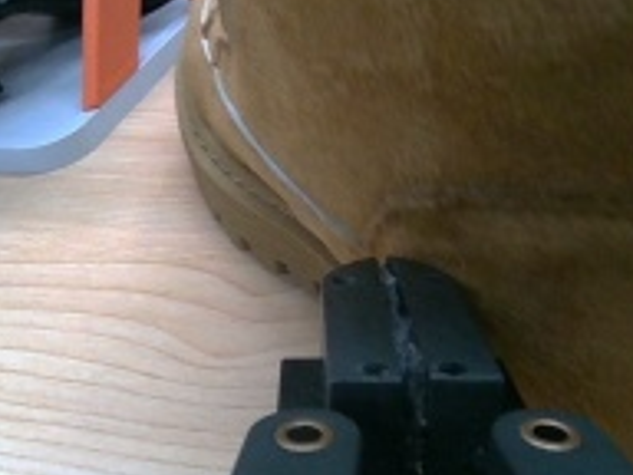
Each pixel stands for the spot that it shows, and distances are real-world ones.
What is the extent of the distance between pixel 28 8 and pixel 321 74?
11.04 inches

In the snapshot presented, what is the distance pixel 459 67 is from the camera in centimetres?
9.8

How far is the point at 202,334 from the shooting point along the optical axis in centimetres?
21.1

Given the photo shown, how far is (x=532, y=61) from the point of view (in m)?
0.092

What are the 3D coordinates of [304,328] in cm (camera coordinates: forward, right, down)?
(20.6, -0.3, 2.6)

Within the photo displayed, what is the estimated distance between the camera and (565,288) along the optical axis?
0.107 meters

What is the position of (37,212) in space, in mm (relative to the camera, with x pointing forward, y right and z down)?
(278, -108, -9)

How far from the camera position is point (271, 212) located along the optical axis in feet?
0.671

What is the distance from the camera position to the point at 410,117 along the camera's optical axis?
4.29 inches

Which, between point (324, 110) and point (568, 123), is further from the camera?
point (324, 110)

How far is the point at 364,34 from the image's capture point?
0.345ft

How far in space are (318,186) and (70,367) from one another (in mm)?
113

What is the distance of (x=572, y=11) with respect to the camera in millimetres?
86

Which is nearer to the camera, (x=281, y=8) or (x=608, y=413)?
(x=608, y=413)

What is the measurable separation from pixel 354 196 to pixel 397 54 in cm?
2.7

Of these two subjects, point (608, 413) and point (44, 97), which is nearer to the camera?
point (608, 413)

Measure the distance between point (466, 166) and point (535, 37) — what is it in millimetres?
23

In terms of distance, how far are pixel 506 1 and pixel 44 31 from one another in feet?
1.212

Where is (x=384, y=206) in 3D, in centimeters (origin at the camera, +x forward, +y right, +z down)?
(10.4, 1.0, -0.4)

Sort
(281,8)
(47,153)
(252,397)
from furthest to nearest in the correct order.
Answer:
(47,153) → (252,397) → (281,8)

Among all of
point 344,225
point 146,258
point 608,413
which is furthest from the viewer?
point 146,258

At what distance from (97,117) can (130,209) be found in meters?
0.061

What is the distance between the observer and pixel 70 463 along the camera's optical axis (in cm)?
18.2
